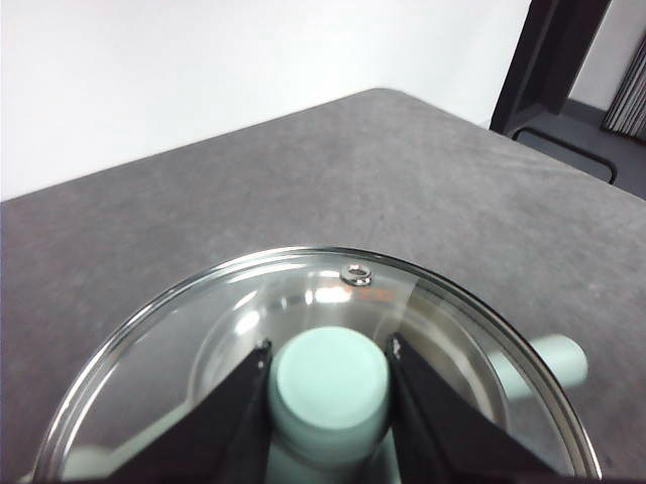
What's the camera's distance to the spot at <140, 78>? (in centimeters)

56.2

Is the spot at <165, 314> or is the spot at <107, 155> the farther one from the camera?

spot at <107, 155>

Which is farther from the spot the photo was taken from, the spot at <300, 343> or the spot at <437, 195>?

spot at <437, 195>

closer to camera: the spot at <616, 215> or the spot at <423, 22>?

spot at <616, 215>

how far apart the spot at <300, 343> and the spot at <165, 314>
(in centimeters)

7.9

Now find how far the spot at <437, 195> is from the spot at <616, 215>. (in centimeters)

26.4

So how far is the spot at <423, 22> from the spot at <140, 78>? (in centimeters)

60.2

